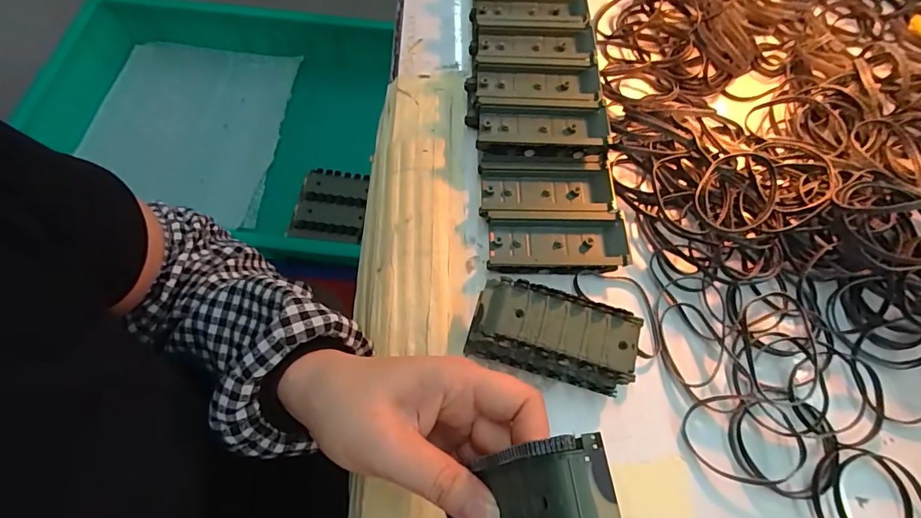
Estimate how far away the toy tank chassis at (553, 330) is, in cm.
29.4
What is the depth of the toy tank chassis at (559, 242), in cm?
33.1
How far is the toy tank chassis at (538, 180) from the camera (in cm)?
34.9
